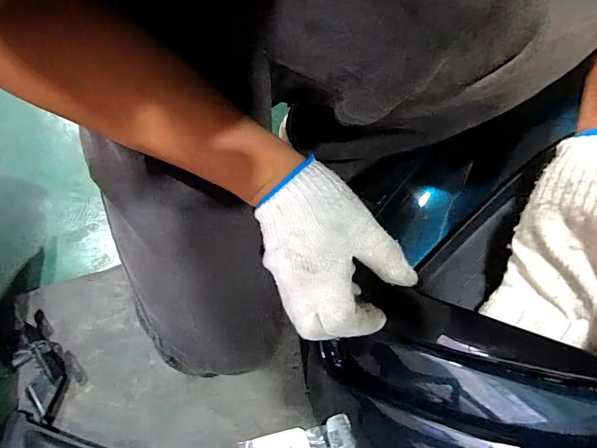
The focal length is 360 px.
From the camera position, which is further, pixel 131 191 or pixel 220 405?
pixel 220 405

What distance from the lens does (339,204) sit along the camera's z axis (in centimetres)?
27.8

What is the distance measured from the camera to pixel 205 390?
0.424m

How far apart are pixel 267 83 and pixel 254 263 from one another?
16.8cm

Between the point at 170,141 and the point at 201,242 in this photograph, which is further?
the point at 201,242

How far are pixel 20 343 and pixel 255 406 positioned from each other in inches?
12.77

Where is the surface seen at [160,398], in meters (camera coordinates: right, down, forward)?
(-0.171, 0.215, 0.418)

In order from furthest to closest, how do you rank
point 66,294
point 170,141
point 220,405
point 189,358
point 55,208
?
point 55,208, point 66,294, point 220,405, point 189,358, point 170,141

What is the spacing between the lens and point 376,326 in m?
0.290

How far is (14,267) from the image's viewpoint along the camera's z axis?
540mm

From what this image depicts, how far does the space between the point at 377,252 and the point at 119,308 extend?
0.389m

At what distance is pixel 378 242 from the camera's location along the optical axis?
0.952 feet

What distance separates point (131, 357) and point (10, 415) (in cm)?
15.2

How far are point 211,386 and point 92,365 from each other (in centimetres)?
16.2

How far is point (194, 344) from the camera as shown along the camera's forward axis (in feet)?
1.183

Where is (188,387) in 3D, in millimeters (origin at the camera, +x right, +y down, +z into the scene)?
(-137, 203, 425)

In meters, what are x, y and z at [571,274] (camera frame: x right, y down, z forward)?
(0.158, 0.031, 0.228)

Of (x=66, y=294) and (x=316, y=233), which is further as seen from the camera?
(x=66, y=294)

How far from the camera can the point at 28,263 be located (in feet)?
1.777

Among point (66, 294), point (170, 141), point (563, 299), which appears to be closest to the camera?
point (563, 299)

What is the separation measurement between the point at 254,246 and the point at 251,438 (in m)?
0.226

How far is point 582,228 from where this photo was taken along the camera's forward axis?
0.215 meters

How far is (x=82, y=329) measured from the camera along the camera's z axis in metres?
0.466
